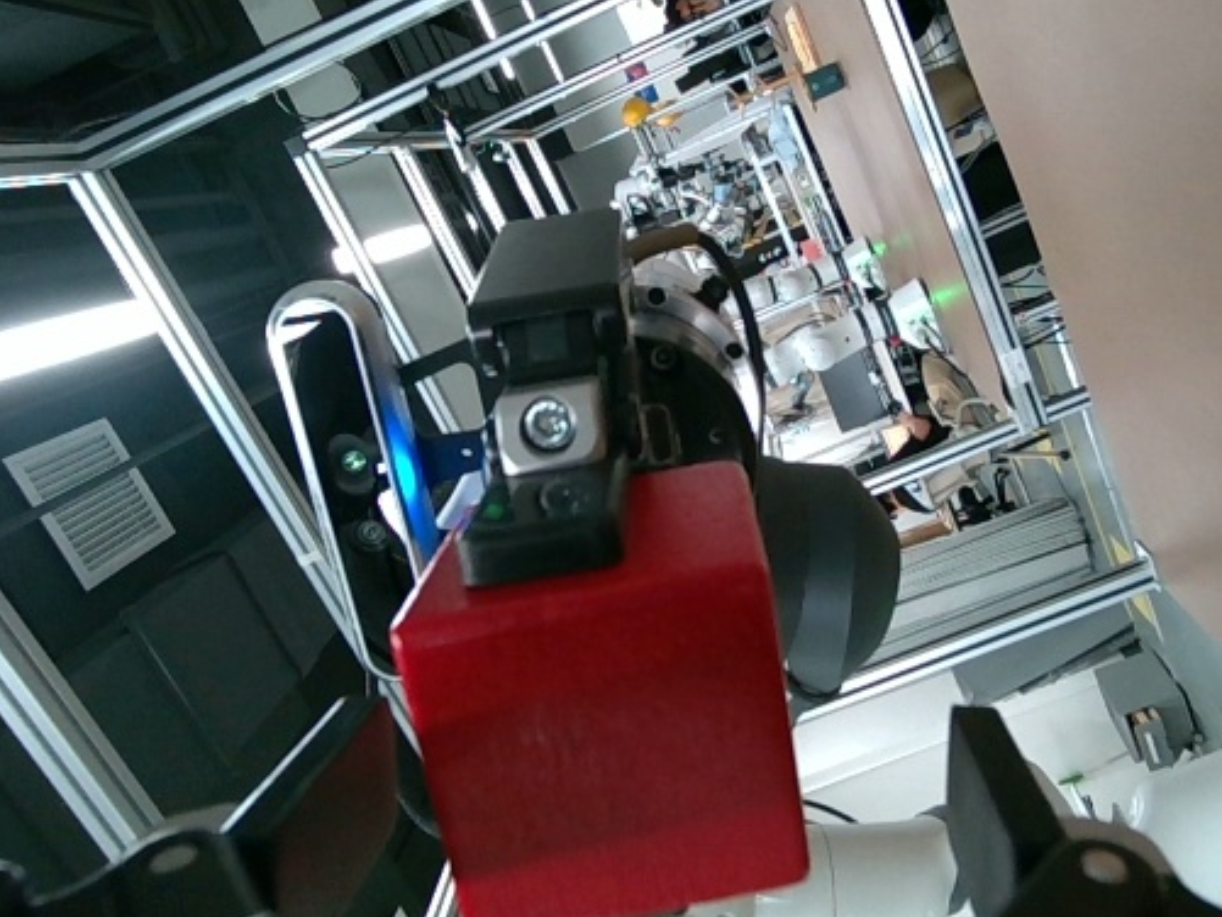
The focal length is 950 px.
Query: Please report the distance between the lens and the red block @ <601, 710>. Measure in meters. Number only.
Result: 0.136
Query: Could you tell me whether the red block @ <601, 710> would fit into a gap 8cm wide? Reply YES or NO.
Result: YES.
